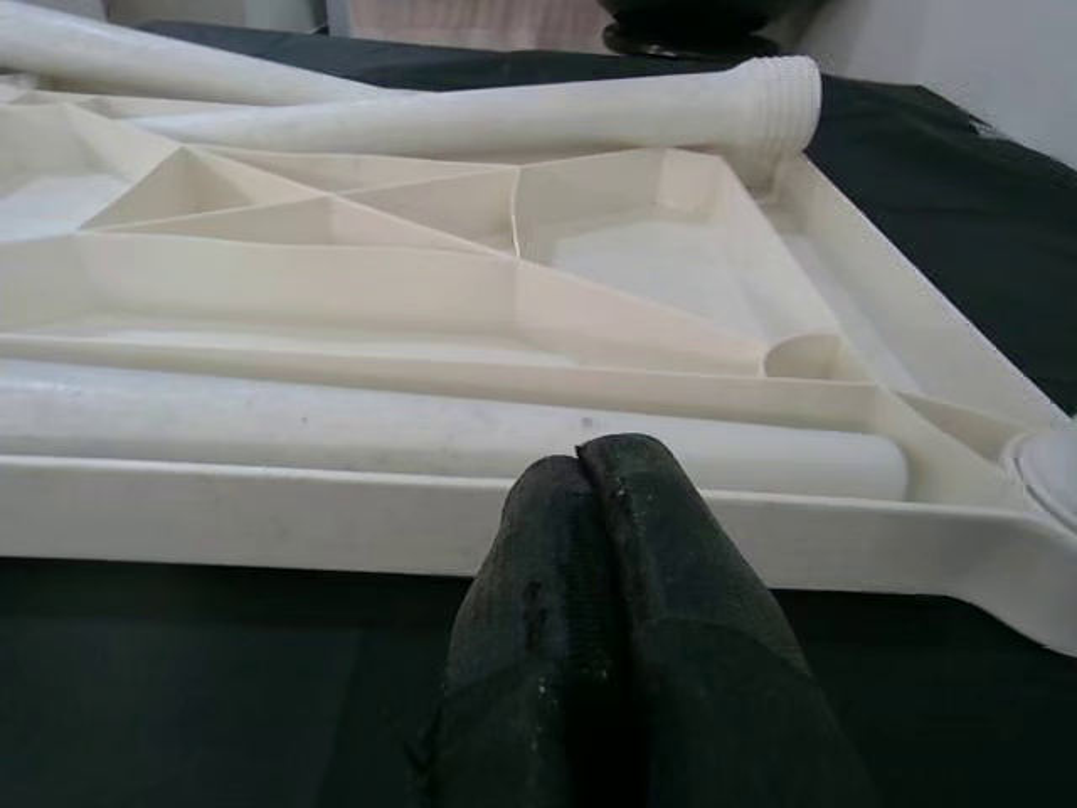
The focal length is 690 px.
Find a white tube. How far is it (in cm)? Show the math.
Pixel: (106, 58)
Opposite edges: (185, 98), (198, 45)
Apparent size = sqrt((198 - 185)^2 + (98 - 45)^2) = 55 px
Real size ≈ 3.0 cm
Distance from the camera = focal length * real size / apparent size = 690 * 3.0 / 55 = 37.6 cm
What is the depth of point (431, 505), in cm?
15.3
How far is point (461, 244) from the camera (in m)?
0.244
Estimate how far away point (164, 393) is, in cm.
17.2
